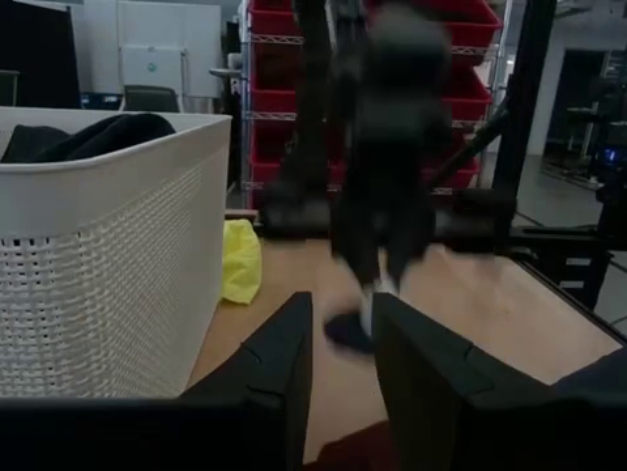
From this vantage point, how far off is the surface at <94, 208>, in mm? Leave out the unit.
162
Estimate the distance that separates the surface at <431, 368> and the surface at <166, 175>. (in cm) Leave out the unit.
20.6
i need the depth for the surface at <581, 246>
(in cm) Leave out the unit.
82.5
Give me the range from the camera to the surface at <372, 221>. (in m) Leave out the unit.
0.309
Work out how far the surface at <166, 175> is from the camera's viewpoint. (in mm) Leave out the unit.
239
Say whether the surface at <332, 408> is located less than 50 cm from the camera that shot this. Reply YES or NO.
YES
